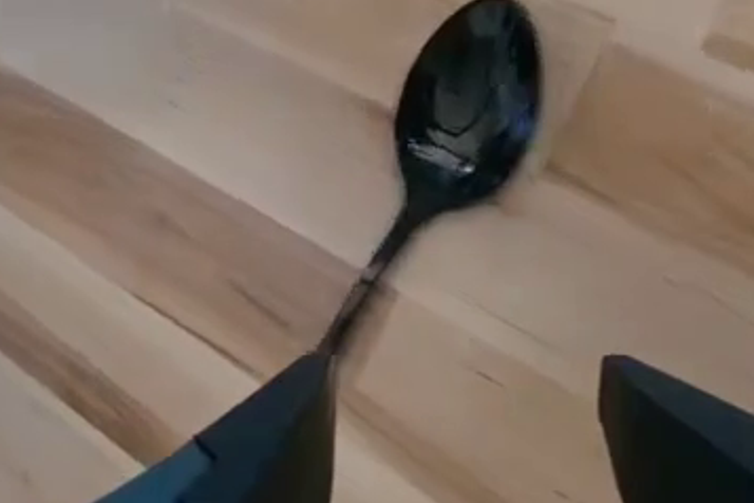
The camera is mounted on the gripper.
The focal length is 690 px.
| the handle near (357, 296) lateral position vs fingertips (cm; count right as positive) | -2.8 |
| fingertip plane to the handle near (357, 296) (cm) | 8.0 |
